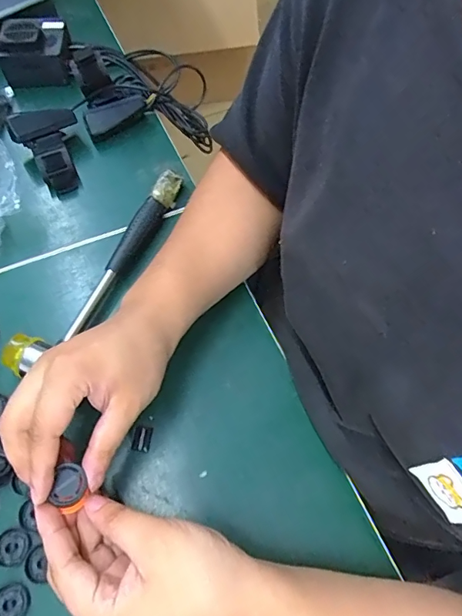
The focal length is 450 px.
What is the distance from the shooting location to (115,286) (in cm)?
42.4

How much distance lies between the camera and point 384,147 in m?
0.23

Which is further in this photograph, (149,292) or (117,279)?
(117,279)

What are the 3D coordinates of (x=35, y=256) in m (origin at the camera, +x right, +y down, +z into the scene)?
(-0.195, -0.051, 0.432)

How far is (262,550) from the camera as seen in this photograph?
353 millimetres

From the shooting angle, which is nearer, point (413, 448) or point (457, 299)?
point (457, 299)

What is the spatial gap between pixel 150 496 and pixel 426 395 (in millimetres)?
221

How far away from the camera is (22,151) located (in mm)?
490

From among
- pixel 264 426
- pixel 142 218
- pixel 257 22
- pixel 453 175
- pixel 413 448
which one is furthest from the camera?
pixel 257 22

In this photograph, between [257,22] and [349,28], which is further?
[257,22]

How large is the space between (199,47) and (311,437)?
1125 mm

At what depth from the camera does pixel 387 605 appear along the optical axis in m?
0.29

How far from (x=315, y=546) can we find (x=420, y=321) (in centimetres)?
21.1

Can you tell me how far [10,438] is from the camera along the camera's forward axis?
27.3 cm

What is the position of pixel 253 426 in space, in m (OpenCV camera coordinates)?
(0.018, 0.100, 0.387)

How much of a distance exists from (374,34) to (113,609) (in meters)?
0.33

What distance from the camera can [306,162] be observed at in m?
0.29

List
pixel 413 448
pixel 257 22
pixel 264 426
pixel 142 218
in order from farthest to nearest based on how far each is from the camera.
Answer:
pixel 257 22
pixel 142 218
pixel 264 426
pixel 413 448

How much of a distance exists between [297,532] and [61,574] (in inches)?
7.24

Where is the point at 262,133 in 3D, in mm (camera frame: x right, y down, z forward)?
(25, -139, 352)

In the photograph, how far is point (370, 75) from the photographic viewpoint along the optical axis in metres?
0.23

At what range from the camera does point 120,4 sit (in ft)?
3.24

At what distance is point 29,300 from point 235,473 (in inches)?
9.71
